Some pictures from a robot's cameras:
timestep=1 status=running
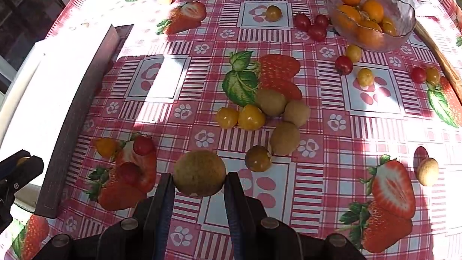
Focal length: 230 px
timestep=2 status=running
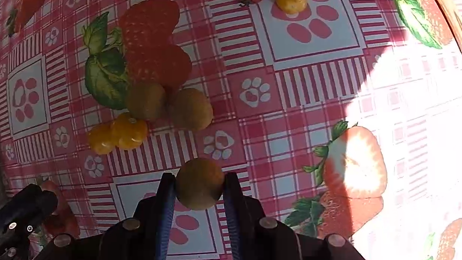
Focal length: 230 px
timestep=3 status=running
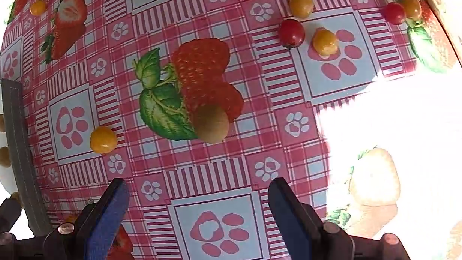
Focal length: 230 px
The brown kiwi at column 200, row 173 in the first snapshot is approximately 2.7 cm in width.
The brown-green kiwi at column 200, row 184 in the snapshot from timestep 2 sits 10.5 cm from the camera.
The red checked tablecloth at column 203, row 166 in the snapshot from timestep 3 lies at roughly 17.6 cm from the camera.
